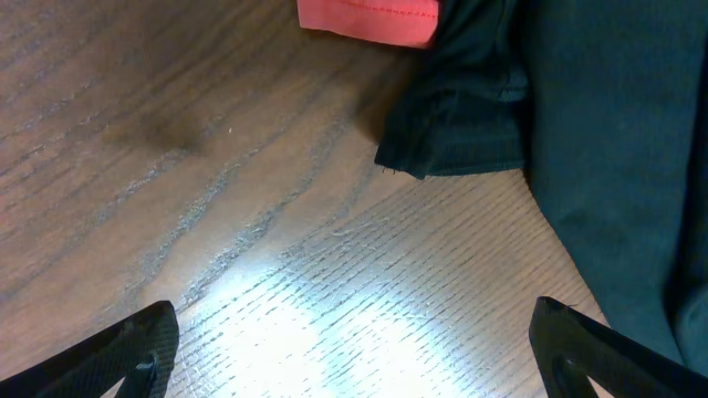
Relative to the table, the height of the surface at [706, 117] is 2 cm.
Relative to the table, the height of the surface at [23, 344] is 0 cm.
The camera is 16 cm above the table.
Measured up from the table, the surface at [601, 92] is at 3 cm.
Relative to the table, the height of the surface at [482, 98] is 2 cm.
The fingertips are 8 cm off the table.
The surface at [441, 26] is 2 cm above the table.
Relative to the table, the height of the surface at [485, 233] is 0 cm.
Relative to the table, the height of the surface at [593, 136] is 2 cm.
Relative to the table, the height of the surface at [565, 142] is 2 cm.
